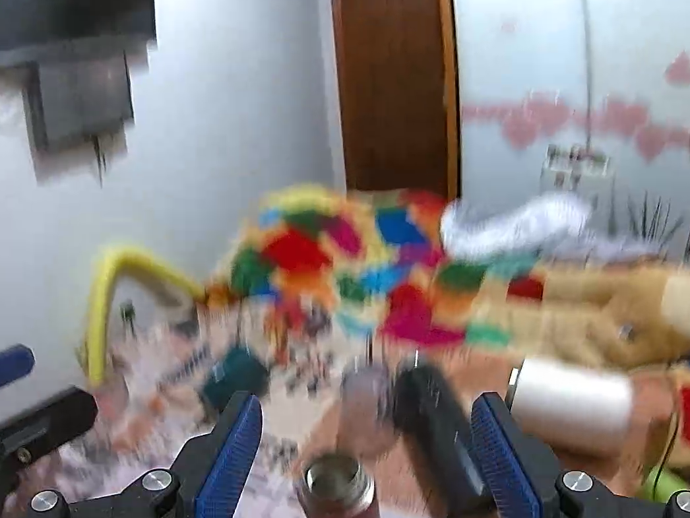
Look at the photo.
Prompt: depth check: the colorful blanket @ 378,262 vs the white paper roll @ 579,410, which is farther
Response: The colorful blanket.

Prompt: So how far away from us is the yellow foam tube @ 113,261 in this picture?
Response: Roughly 128.3 cm.

